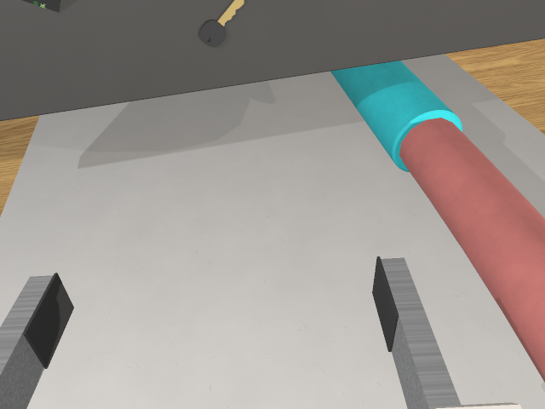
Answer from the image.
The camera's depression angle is 47°.
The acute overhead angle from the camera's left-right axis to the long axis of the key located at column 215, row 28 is 46°.
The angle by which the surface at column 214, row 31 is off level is 0°.
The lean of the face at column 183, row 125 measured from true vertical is 0°.
